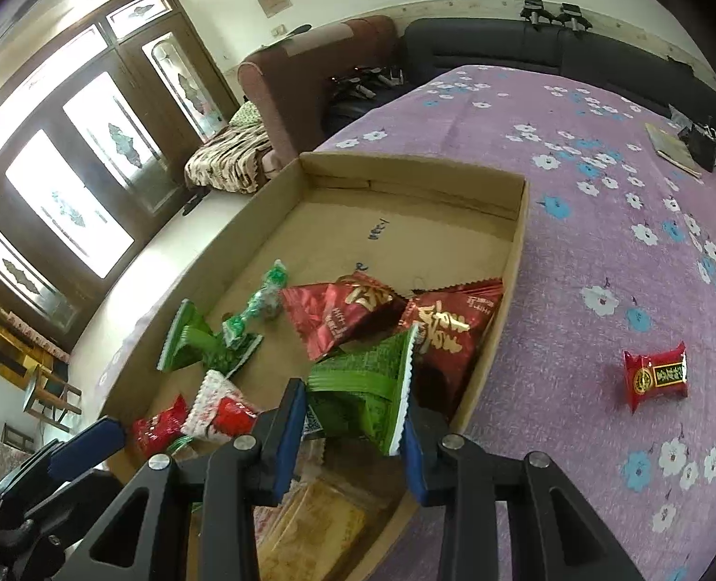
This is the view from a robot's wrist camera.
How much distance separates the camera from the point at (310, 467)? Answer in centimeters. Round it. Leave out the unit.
12
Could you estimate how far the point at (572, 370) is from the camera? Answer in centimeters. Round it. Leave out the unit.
12
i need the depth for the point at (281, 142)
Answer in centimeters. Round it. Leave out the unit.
120
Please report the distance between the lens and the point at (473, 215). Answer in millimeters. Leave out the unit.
195
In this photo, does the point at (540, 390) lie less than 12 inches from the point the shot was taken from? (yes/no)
Yes
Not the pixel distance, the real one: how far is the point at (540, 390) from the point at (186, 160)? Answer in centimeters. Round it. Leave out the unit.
323
